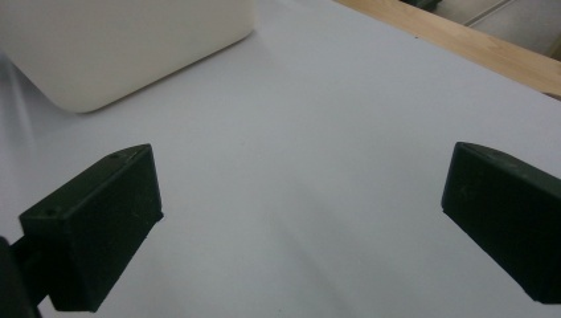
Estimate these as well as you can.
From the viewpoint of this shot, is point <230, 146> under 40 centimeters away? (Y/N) Y
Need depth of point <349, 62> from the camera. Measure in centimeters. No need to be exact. 32 centimeters
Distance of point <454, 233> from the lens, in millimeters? 196 millimeters
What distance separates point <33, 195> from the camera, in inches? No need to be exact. 9 inches
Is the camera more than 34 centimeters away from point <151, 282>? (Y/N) N
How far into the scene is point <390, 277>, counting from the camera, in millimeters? 182 millimeters
